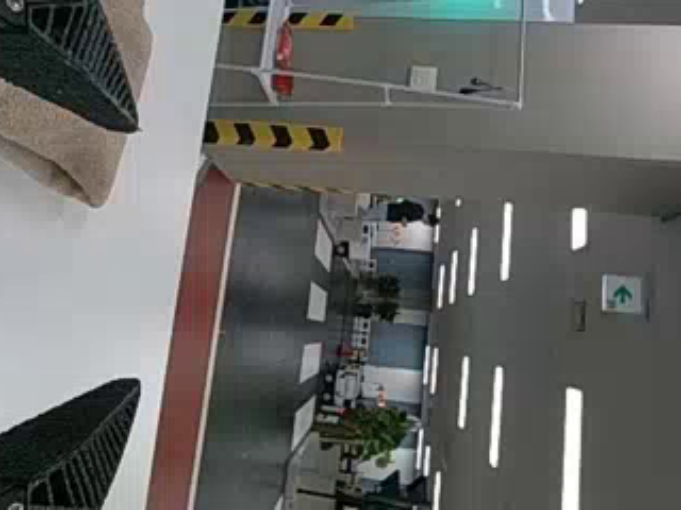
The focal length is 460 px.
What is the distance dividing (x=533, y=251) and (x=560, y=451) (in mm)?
2239

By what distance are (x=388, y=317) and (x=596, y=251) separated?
970.1cm

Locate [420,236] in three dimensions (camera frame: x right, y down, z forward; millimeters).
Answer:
(2270, -518, 13383)

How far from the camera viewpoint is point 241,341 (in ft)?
11.980

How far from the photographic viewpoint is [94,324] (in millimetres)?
437

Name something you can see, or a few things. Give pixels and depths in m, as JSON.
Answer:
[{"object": "green sign", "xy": [622, 294], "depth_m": 2.918}, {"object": "red floor strip", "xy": [196, 256], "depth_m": 2.633}, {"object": "brown towel", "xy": [75, 158], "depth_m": 0.353}]

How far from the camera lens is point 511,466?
17.951ft

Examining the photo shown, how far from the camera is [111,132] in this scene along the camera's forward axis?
410 millimetres

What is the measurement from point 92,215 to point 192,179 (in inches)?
8.41

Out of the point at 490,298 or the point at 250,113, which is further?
the point at 490,298

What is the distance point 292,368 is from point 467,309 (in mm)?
4488

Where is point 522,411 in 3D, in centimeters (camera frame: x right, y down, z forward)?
(205.0, 177.2, 527.9)

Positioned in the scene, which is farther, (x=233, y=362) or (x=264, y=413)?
(x=264, y=413)

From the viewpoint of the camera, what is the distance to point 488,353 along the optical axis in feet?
23.498

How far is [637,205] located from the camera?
2.651m

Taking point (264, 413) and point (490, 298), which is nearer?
point (264, 413)

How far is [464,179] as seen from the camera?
260.4 cm

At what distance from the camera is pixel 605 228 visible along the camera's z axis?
11.886 ft
